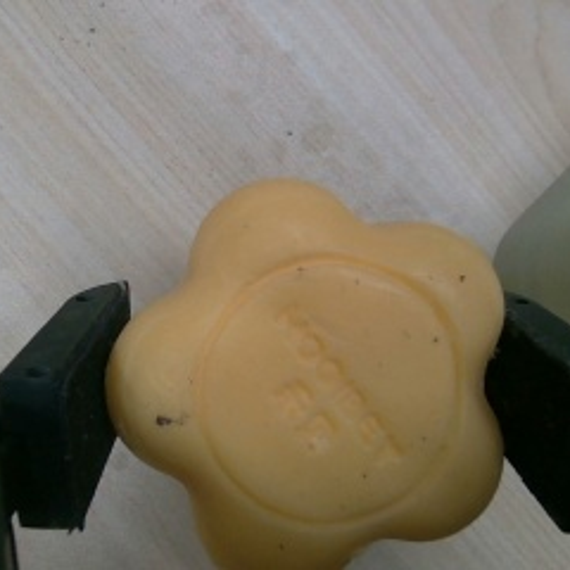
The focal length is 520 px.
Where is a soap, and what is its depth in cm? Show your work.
Position in the image: (309, 383)
Endpoints: (110, 374), (483, 374)
Span in pixels = 483 - 110 = 373 px
Actual span ≈ 5.6 cm
Depth = focal length · actual span / span in pixels = 520 · 5.6 / 373 = 7.8 cm
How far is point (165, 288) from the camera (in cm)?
13.3
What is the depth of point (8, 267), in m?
0.129
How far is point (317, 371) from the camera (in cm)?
7.2
